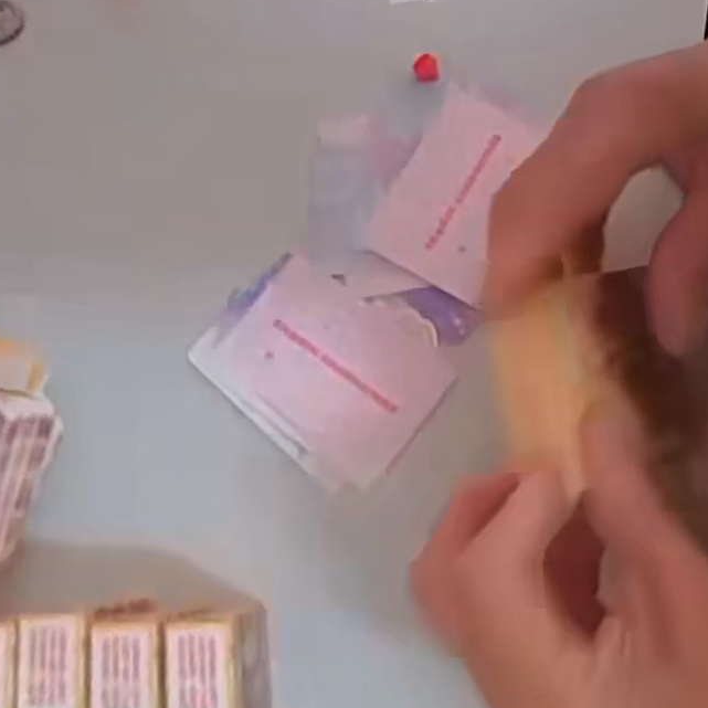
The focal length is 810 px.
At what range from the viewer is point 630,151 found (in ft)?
0.748

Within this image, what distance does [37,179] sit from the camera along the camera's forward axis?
383 mm

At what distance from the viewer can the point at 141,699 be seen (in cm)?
25.7

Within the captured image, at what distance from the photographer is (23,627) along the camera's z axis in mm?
266

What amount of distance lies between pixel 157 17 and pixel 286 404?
0.196 m

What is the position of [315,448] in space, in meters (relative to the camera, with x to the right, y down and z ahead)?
(-0.015, 0.038, 0.334)

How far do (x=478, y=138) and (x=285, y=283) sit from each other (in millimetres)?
108

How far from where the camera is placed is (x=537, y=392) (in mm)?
242

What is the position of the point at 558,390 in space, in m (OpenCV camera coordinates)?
(0.061, 0.011, 0.237)

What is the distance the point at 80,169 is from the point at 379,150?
13.8 centimetres

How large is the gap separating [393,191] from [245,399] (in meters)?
0.110

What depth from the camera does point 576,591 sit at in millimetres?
253

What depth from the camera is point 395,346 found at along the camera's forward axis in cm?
33.9

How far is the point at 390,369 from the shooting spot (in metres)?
0.338

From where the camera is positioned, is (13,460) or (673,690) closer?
(673,690)

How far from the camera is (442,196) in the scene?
35.1 centimetres

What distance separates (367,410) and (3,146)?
212mm

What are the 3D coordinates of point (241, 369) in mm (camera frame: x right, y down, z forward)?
(-46, 6, 343)

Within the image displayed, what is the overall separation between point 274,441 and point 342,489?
0.034 m
